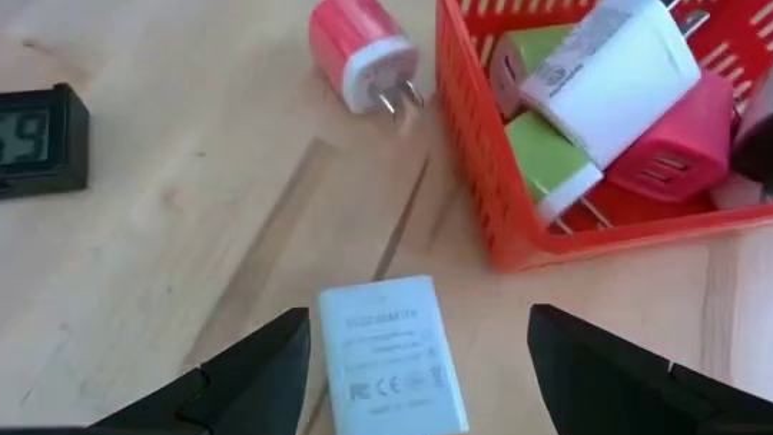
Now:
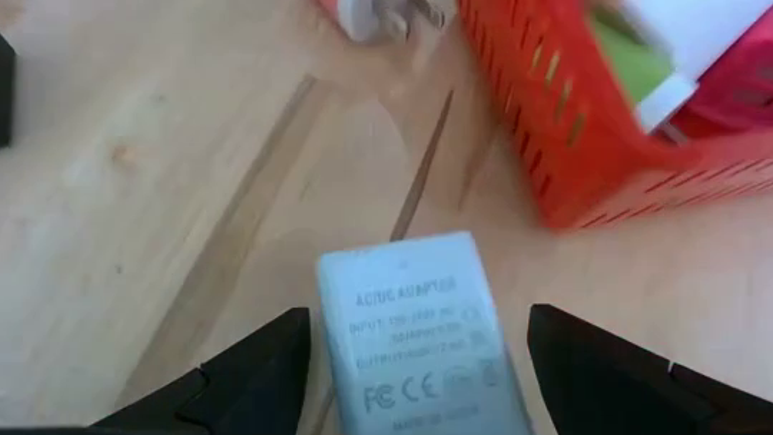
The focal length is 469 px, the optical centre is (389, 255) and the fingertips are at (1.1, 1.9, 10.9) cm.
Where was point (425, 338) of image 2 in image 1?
[394, 351]
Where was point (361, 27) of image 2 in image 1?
[359, 104]
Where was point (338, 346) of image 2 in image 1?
[332, 356]
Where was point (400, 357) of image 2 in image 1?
[375, 364]
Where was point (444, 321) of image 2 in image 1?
[408, 340]
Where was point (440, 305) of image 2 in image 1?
[405, 328]
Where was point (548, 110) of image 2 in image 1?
[492, 188]
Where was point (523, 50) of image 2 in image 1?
[477, 140]
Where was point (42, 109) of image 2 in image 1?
[110, 159]
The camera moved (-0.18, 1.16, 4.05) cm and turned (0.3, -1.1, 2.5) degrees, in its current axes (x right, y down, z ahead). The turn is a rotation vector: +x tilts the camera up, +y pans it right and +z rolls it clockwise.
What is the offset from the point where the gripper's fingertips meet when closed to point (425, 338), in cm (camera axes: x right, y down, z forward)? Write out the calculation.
Same point in image 1: (394, 351)
Lens distortion: small
Corrected for the turn = (394, 351) rotated by (-0.3, 1.1, -2.5) degrees = (407, 353)
Parallax in x = 407 - 425 = -18 px
Pixels from centre = 407 - 389 = 18 px
Depth = (focal length * move right - pixels from centre * move ahead) / parallax = (469 * (-0.18) - 18 * 4.05) / (-18) = (-84.42 - 72.9) / (-18) = -157.32 / (-18) = 8.7 cm
Right of the camera = (x - centre x) * depth / focal length = (425 - 389) * 8.7 / 469 = 0.7 cm
Down from the camera = (y - centre y) * depth / focal length = (338 - 255) * 8.7 / 469 = 1.5 cm
From the fingertips = (right, down, depth) - fingertips = (0.7, 1.5, 8.7) - (1.1, 1.9, 10.9) = (-0.4, -0.4, -2.2) cm
If I closed now, would that point be between the fingertips? maybe
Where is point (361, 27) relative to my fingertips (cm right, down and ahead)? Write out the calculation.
Same point in image 1: (359, 104)
Lens distortion: small
Corrected for the turn = (359, 104) rotated by (-0.3, 1.1, -2.5) degrees = (362, 108)
Parallax in y = 108 - 27 = 81 px
Pixels from centre = 108 - 255 = -147 px
Depth = (focal length * move down - pixels from centre * move ahead) / parallax = (469 * 1.16 - (-147) * 4.05) / 81 = (544.04 - (-595.35)) / 81 = 1139.39 / 81 = 14.1 cm
Right of the camera = (x - centre x) * depth / focal length = (361 - 389) * 14.1 / 469 = -0.8 cm
Down from the camera = (y - centre y) * depth / focal length = (27 - 255) * 14.1 / 469 = -6.9 cm
From the fingertips = (right, down, depth) - fingertips = (-0.8, -6.9, 14.1) - (1.1, 1.9, 10.9) = (-1.9, -8.8, 3.2) cm
If I closed now, would that point be between the fingertips? no
